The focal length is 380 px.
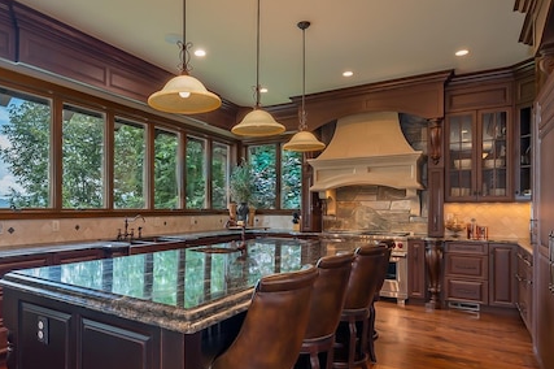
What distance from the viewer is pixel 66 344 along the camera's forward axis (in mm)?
1502

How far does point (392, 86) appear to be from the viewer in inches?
222

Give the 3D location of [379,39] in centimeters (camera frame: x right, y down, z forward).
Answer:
(102, -148, 419)

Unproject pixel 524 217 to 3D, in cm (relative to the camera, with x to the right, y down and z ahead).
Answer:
(317, 46, 537)

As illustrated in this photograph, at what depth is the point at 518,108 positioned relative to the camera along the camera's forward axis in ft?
17.5

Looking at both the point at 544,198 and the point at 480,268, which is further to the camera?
the point at 480,268

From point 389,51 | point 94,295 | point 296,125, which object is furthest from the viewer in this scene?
point 296,125

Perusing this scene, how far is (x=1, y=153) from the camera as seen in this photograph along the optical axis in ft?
11.2

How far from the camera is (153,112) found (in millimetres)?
5343

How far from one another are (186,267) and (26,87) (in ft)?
9.58

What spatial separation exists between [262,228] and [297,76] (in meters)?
2.80

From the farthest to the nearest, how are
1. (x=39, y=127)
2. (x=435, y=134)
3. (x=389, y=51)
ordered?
(x=435, y=134) → (x=389, y=51) → (x=39, y=127)

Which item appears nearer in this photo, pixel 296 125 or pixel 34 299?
pixel 34 299

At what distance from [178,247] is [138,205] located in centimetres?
93

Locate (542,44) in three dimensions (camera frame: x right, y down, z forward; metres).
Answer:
(1.90, -0.99, 3.11)

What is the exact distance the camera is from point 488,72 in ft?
17.7

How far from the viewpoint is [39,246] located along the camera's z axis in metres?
3.40

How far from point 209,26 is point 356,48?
65.6 inches

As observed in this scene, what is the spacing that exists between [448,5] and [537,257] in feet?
7.28

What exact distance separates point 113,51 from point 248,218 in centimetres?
371

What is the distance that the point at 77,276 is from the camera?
1737 millimetres

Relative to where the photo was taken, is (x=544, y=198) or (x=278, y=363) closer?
(x=278, y=363)

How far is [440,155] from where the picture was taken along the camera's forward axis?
5.52 metres
